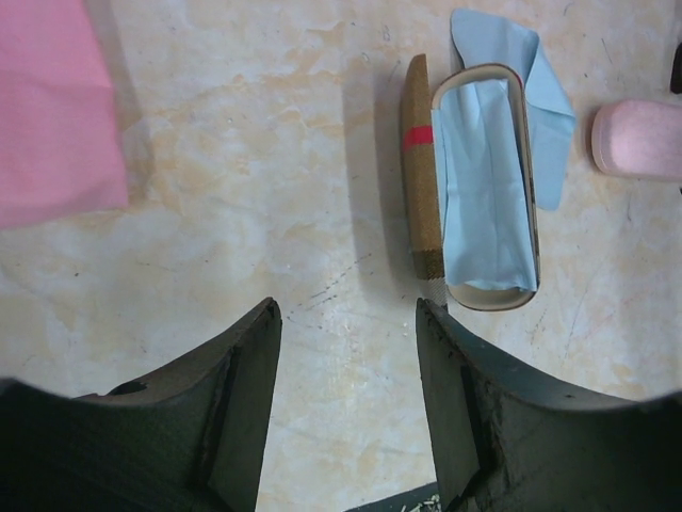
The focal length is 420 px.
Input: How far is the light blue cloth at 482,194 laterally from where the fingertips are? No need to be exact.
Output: 9 centimeters to the right
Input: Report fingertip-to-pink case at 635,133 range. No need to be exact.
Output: 32 centimeters
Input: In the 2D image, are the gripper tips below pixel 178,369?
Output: no
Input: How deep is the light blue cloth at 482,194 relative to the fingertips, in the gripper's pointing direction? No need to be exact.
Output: 13 centimeters
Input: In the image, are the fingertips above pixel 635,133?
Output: no
